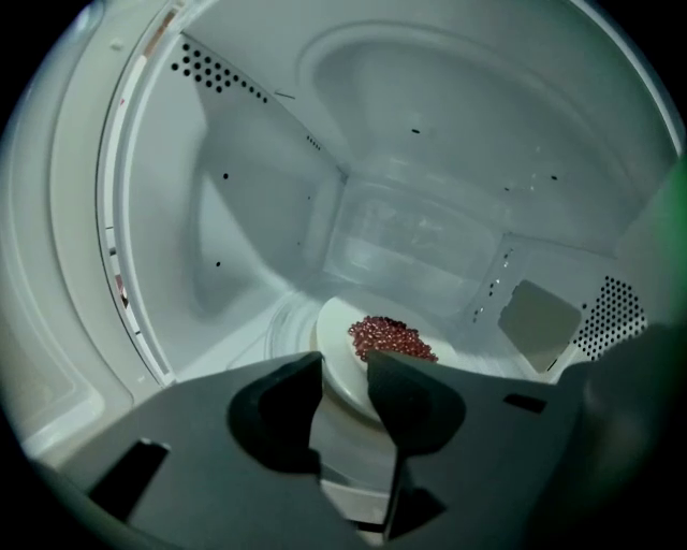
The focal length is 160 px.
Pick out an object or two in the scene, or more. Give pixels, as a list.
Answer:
- plate (335,333)
- food (391,337)

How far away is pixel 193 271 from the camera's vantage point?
103mm
